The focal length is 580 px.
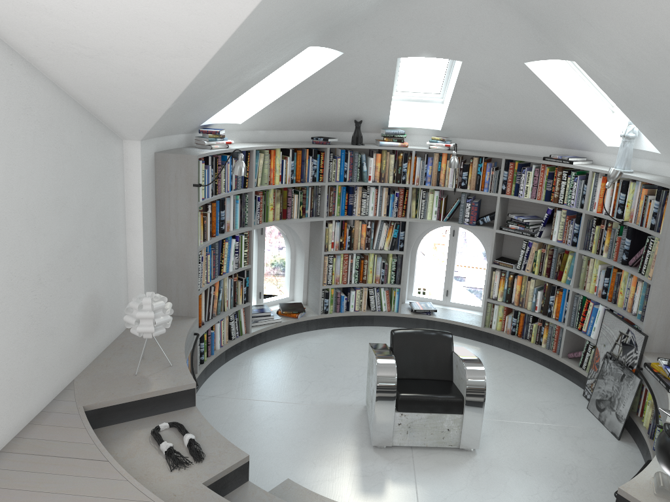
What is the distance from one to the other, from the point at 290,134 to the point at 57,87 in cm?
300

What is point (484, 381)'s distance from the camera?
14.1 feet

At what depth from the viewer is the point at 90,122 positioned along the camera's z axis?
376 centimetres

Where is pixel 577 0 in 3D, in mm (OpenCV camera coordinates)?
(1344, -1291, 3216)

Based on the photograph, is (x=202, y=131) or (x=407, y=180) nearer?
(x=202, y=131)

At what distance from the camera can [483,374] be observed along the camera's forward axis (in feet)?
14.2

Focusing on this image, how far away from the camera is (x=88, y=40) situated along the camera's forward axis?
2.75m

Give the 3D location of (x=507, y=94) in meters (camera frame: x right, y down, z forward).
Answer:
(1.59, -1.29, 5.36)

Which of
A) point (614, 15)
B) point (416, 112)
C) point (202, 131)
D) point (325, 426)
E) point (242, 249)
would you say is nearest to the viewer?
point (614, 15)

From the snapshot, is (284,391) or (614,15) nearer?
(614,15)

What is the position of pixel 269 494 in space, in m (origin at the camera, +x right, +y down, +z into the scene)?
(-0.38, 1.50, 3.32)

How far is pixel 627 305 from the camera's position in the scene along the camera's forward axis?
5011 millimetres

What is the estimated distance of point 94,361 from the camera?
13.2 ft

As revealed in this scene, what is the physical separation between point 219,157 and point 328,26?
1.62m

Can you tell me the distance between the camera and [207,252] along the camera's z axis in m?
5.05

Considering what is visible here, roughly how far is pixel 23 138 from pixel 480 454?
12.3ft

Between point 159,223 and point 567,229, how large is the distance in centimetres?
378

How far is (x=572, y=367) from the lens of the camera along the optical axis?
18.3ft

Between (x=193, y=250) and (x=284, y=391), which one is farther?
(x=284, y=391)

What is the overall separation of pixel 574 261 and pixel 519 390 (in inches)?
52.3

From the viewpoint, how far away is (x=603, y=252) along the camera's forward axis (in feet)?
17.2

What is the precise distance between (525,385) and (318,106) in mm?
3341

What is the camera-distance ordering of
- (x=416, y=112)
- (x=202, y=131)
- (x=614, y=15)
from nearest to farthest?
(x=614, y=15)
(x=202, y=131)
(x=416, y=112)
